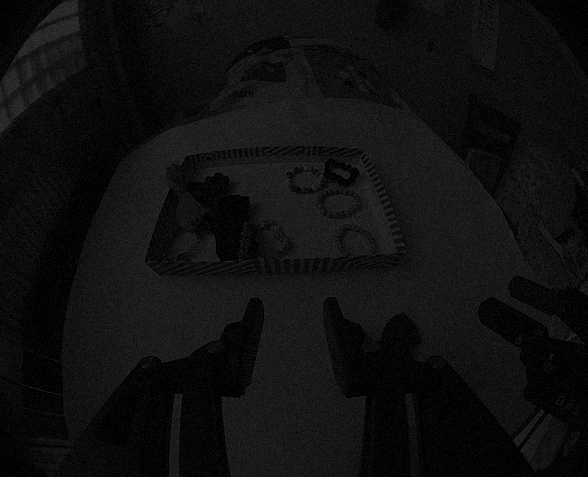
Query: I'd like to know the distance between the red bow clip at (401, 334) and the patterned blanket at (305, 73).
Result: 606 millimetres
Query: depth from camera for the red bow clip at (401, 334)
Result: 217 millimetres
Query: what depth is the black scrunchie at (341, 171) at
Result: 383 millimetres
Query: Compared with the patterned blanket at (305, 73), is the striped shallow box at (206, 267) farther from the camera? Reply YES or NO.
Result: NO
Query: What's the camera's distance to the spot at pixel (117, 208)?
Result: 338 millimetres
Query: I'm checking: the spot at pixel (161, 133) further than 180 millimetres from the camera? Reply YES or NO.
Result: YES
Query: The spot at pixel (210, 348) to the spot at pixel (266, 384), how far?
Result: 165 millimetres
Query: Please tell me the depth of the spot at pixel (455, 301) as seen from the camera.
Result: 250 millimetres
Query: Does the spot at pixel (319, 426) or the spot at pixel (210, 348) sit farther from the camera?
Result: the spot at pixel (319, 426)
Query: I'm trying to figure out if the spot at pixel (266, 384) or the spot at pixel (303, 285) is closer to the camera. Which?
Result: the spot at pixel (266, 384)
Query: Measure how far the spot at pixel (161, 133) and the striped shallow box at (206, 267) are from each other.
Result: 377 millimetres
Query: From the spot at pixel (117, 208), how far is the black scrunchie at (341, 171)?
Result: 436 millimetres
